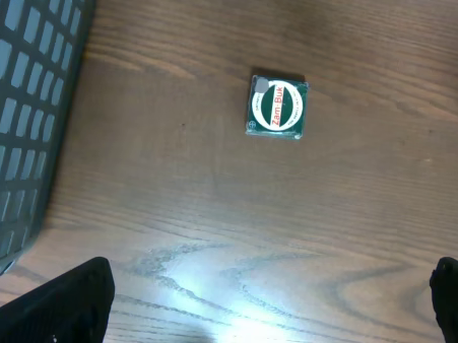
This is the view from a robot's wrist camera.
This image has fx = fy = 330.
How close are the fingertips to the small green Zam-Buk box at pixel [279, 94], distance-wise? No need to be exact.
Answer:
29 centimetres, roughly.
